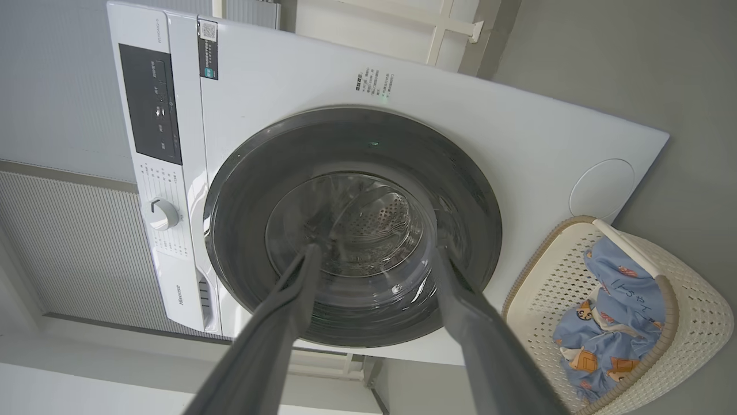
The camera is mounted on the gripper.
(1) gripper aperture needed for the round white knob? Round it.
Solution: 2 inches.
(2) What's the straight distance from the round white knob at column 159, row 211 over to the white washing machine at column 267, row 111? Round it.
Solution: 9 inches.
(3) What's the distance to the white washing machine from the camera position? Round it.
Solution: 15 inches.
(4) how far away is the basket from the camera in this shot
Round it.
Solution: 20 inches.
